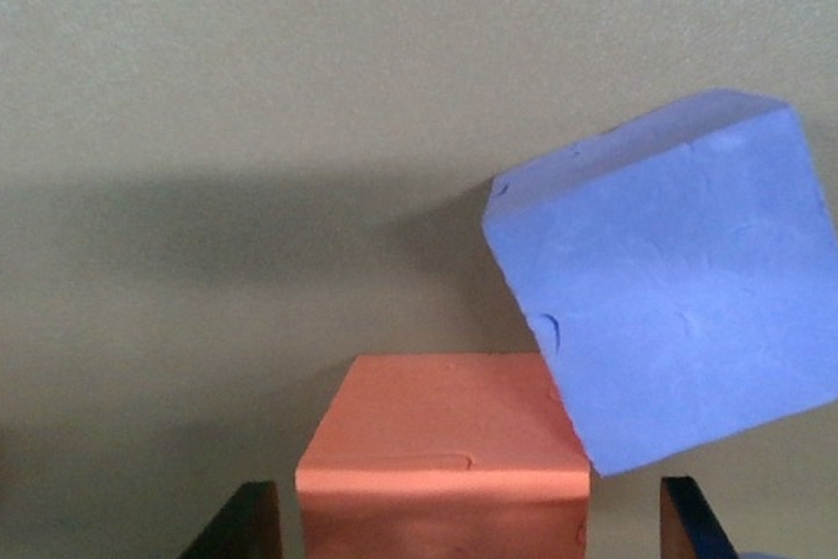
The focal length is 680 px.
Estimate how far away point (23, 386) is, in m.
0.20
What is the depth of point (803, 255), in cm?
12.1
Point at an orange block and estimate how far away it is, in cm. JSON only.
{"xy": [444, 470], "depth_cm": 13.6}
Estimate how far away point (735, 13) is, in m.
0.17
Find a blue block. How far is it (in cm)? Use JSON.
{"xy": [664, 245], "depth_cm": 12.2}
